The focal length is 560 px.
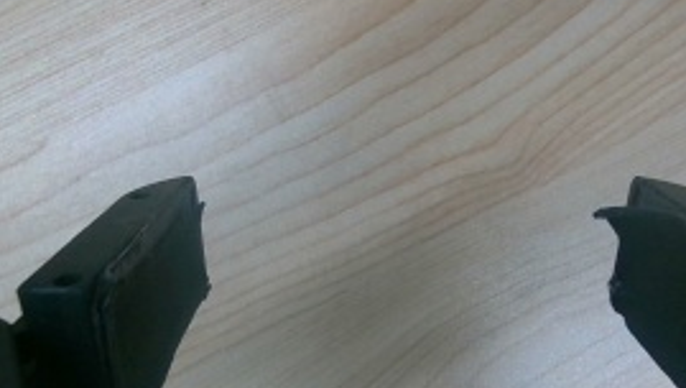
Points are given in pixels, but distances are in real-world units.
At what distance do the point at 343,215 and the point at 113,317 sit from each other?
10.1 cm

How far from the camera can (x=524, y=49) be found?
0.585 ft

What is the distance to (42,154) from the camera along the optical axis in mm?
178

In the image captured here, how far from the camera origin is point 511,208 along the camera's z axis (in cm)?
16.8

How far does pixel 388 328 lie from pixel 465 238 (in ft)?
0.12

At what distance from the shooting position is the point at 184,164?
0.17m

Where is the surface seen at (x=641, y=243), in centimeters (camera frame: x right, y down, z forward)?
(5.3, 0.9, 9.5)

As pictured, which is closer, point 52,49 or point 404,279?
point 404,279

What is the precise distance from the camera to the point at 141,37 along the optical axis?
185mm

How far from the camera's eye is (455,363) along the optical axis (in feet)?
0.52

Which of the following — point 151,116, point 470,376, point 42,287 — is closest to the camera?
point 42,287

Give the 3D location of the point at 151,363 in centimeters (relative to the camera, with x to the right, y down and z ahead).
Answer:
(-2.9, 2.6, 8.4)

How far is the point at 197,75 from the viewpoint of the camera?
18.1 centimetres

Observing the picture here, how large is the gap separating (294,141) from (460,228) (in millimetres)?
58

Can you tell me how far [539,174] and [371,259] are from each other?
5.8cm

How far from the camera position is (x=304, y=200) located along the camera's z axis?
0.17 metres

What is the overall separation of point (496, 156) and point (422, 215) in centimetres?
3.0

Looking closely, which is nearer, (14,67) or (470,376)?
(470,376)

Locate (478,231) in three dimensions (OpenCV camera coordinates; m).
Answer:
(0.041, 0.011, 0.167)

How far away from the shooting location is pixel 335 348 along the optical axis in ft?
0.53

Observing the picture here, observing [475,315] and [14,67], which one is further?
[14,67]

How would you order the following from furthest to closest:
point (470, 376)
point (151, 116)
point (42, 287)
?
point (151, 116), point (470, 376), point (42, 287)

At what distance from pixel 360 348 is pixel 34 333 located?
10.3 cm
